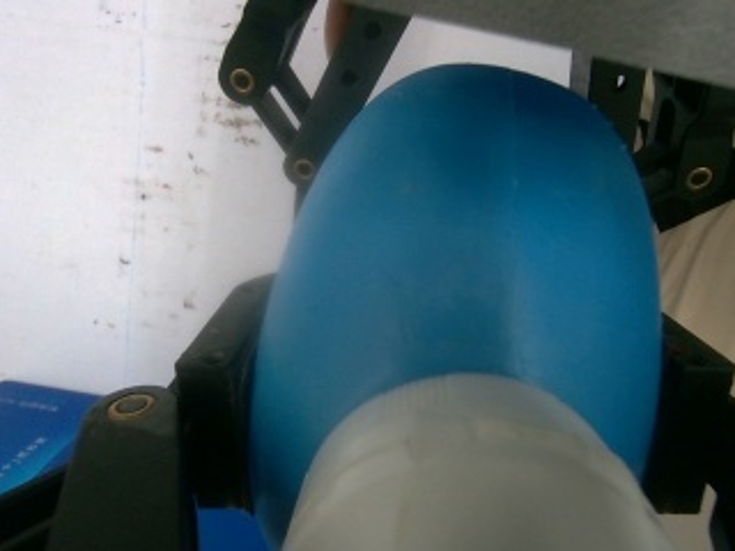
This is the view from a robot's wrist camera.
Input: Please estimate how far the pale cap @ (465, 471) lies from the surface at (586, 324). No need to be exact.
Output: around 3 cm
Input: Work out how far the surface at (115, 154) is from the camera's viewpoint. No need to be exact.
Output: around 32 cm
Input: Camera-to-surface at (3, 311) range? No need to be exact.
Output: around 35 cm
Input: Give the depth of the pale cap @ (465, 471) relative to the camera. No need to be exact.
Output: around 5 cm
